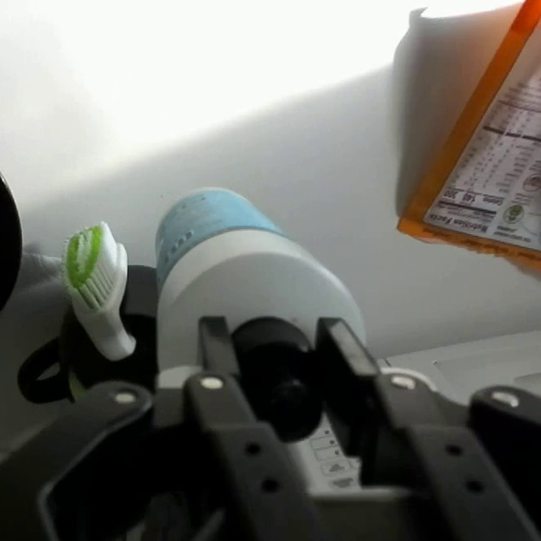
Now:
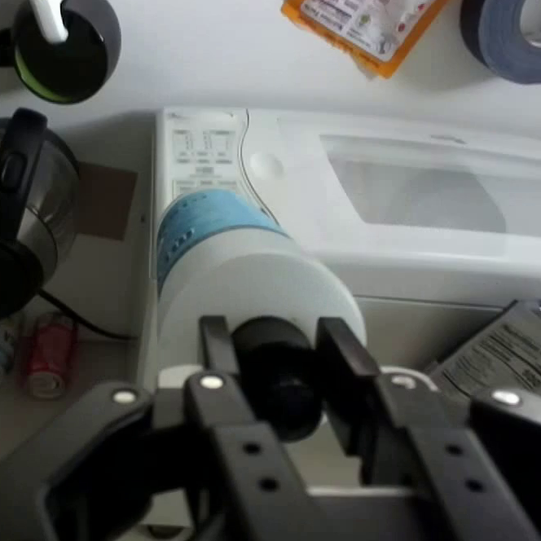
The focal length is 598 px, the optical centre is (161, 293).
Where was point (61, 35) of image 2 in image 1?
[127, 350]
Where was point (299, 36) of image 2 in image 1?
[430, 251]
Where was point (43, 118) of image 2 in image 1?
hidden
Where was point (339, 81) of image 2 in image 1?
[500, 292]
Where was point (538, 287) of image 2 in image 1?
out of view
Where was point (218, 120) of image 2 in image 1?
hidden
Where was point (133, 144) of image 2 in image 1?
hidden
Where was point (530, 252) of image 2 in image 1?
out of view
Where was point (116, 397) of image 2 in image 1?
on the gripper
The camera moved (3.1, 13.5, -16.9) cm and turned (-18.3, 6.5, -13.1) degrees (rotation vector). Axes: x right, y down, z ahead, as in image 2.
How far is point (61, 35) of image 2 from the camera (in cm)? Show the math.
Same point in image 1: (127, 350)
Lens distortion: small
Corrected for the turn = (127, 350) rotated by (18.3, -6.5, 13.1) degrees = (67, 140)
Disparity in y = 140 − 35 = 105 px
Pixels from centre = 140 − 293 = -153 px
Depth = (focal length × move down − pixels from centre × move ahead) ÷ disparity = (598 × 13.5 − (-153) × (-16.9)) ÷ 105 = (8073 − 2585.7) ÷ 105 = 5487.3 ÷ 105 = 52.3 cm
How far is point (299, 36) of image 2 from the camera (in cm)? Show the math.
Same point in image 1: (430, 251)
Lens distortion: small
Corrected for the turn = (430, 251) rotated by (18.3, -6.5, 13.1) degrees = (390, 114)
Disparity in x = 390 − 299 = 91 px
Pixels from centre = 390 − 161 = 229 px
Depth = (focal length × move right − pixels from centre × move ahead) ÷ disparity = (598 × 3.1 − 229 × (-16.9)) ÷ 91 = (1853.8 − (-3870.1)) ÷ 91 = 5723.9 ÷ 91 = 62.9 cm
